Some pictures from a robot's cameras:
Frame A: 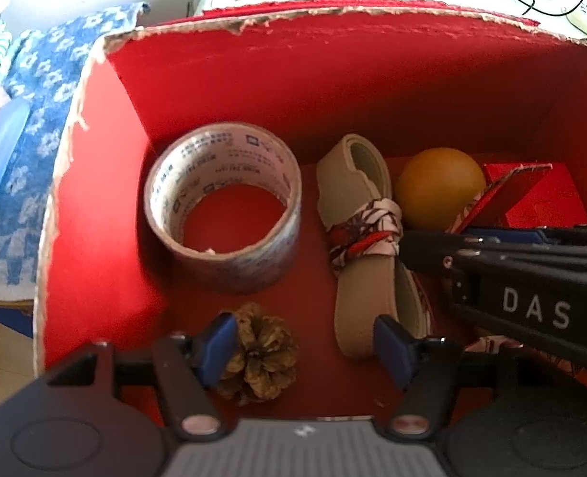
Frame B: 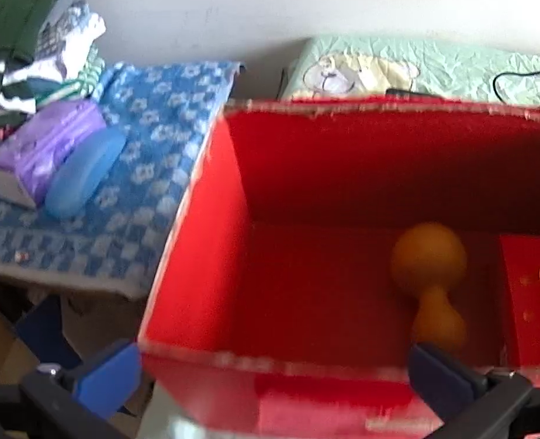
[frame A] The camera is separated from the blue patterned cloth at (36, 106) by 0.313 metres.
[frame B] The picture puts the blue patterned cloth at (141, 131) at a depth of 0.554 metres.
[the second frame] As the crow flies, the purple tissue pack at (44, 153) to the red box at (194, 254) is 0.331 metres.
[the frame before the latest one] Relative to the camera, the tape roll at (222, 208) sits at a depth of 0.237 metres.
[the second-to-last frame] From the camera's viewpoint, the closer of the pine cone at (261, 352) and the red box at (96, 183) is the red box.
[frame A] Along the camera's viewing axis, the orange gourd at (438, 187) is 0.185 metres out.
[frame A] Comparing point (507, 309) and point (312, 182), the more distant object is point (312, 182).
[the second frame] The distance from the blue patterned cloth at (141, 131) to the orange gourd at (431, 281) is 0.422 metres.
